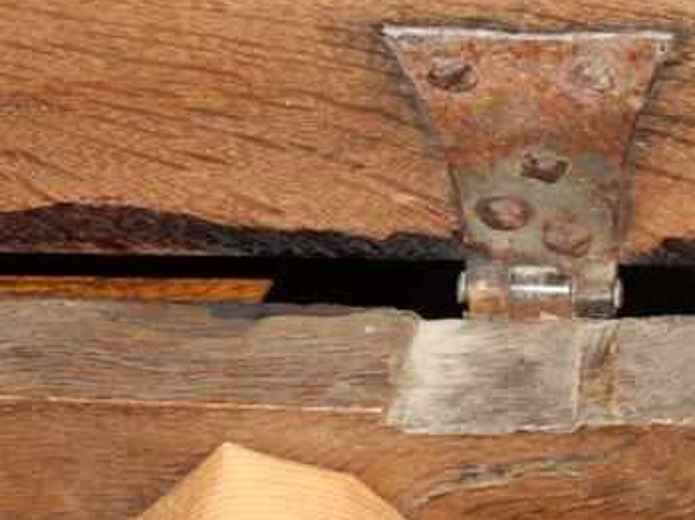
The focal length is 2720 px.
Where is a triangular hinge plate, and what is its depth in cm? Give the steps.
Location: (535, 155)
Edges: (519, 34), (556, 316)
Apparent size = sqrt((556 - 519)**2 + (316 - 34)**2) = 284 px
Real size ~ 5.6 cm
Distance = focal length * real size / apparent size = 2720 * 5.6 / 284 = 53.6 cm
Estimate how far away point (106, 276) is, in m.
0.70
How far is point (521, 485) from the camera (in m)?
0.53
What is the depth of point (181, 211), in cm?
56.5
